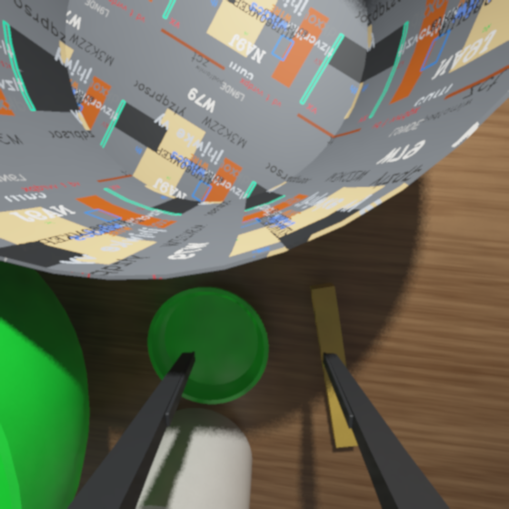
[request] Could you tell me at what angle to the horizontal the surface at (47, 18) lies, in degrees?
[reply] 72
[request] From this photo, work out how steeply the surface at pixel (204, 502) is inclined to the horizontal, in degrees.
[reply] 90
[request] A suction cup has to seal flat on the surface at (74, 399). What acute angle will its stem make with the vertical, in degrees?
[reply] 71
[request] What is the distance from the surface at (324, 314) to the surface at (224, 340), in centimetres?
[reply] 6.8
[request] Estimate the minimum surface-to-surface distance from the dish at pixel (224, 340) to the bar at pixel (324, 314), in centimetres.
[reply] 3.2
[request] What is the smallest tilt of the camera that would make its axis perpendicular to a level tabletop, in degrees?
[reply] 9
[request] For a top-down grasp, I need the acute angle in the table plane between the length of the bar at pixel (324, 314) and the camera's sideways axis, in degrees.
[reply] 80
